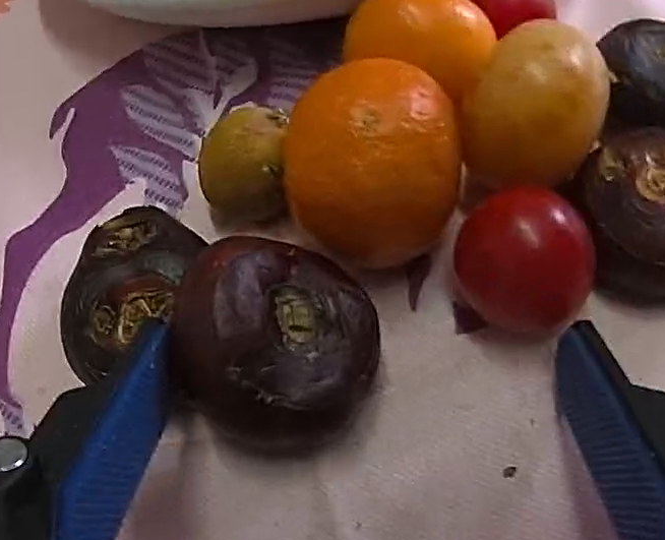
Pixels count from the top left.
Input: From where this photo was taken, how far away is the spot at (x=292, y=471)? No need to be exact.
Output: About 126 millimeters.
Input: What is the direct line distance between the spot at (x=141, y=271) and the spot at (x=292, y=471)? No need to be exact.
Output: About 53 millimeters.
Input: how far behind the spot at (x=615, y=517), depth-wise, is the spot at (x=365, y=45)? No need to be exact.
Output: About 67 millimeters.
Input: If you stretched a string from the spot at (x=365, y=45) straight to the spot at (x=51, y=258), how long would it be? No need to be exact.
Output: About 106 millimeters.
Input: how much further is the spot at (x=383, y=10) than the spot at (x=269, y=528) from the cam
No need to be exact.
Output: About 28 millimeters.
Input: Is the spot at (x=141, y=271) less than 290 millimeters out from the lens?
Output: Yes.
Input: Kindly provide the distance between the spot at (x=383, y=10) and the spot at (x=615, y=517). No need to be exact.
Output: About 127 millimeters.
